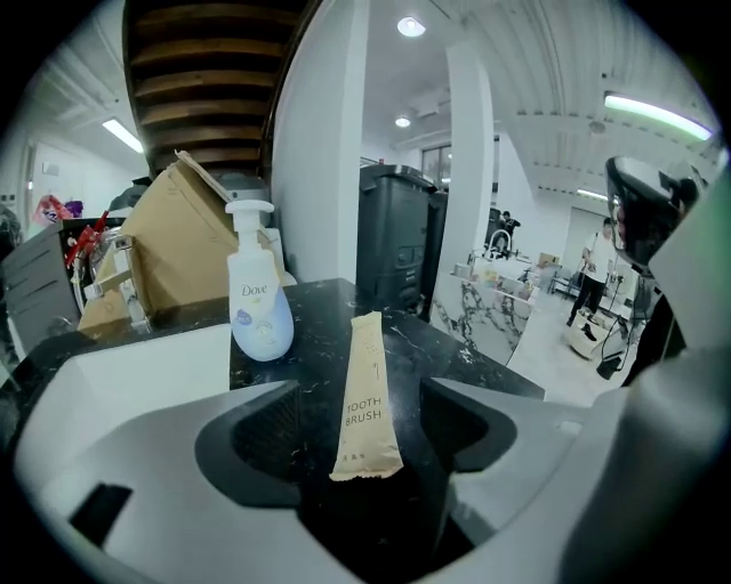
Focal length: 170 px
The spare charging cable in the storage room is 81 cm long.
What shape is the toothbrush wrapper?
Long, flat and narrow
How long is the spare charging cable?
81 cm
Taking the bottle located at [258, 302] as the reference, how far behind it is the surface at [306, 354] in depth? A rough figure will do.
by 52 mm
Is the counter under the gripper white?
No, it's black.
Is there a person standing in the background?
Yes, someone is standing on the right side of the room.
